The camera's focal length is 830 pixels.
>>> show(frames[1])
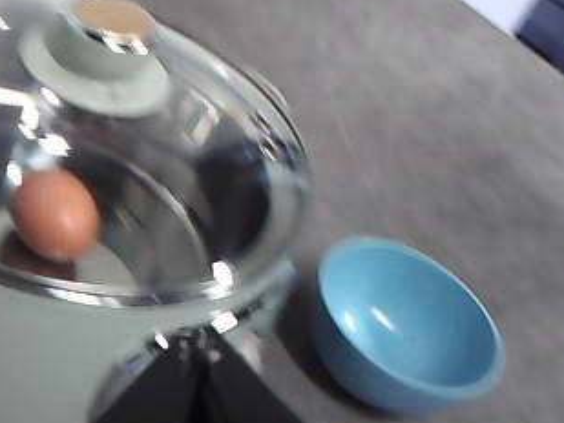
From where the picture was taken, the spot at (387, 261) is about 549 mm away.
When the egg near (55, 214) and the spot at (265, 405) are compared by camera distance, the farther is the egg near (55, 214).
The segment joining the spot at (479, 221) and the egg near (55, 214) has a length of 419 mm.
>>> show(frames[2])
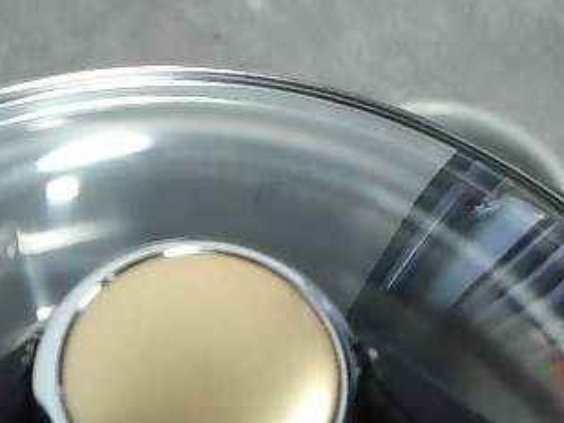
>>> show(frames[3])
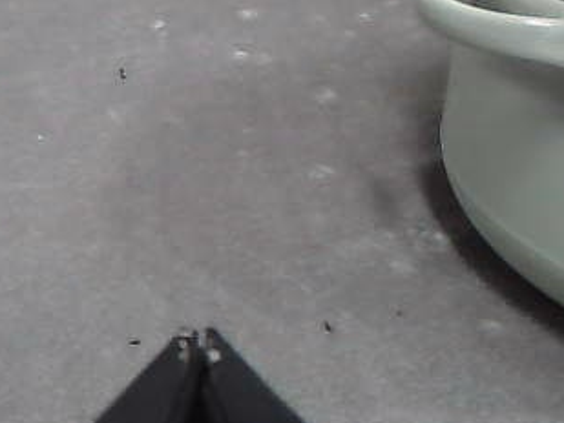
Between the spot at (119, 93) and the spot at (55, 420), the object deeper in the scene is the spot at (119, 93).
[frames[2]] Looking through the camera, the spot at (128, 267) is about 114 mm away.
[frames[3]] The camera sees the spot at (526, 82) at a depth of 267 mm.
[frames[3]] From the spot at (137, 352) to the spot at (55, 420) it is 40 mm.
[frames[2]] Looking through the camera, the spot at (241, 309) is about 111 mm away.
